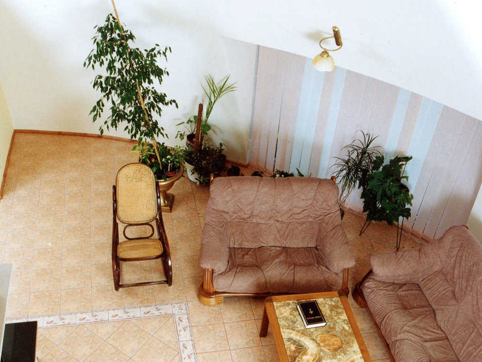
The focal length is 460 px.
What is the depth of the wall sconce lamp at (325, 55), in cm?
378.9
